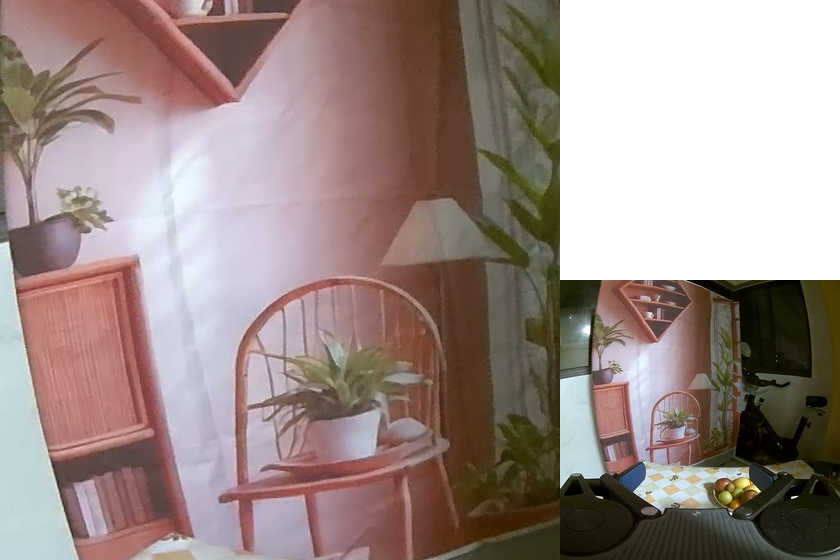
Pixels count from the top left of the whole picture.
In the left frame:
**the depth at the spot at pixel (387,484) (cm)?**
117.4 cm

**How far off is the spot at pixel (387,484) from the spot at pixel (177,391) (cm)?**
45.2 cm

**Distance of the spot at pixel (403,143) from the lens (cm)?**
116.6 cm

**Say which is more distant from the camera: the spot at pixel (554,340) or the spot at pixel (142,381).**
the spot at pixel (554,340)

